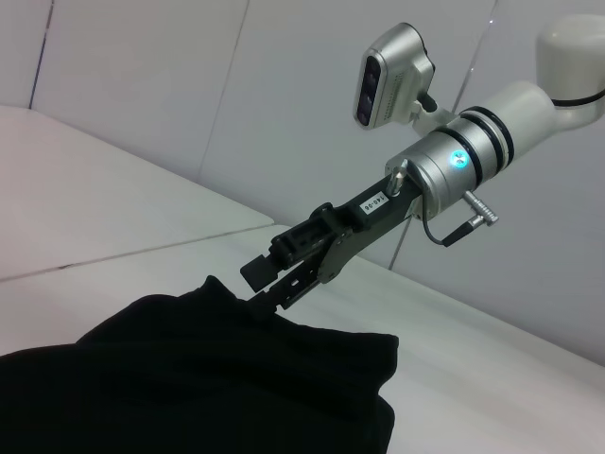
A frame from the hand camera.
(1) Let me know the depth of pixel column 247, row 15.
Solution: roughly 88.6 centimetres
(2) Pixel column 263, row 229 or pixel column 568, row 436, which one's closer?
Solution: pixel column 568, row 436
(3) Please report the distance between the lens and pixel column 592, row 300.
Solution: roughly 76.3 centimetres
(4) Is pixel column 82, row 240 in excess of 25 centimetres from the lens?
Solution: yes
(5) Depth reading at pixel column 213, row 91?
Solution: roughly 92.8 centimetres
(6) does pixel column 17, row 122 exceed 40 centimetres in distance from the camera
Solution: yes
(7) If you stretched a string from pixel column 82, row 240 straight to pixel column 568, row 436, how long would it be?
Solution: roughly 50.0 centimetres
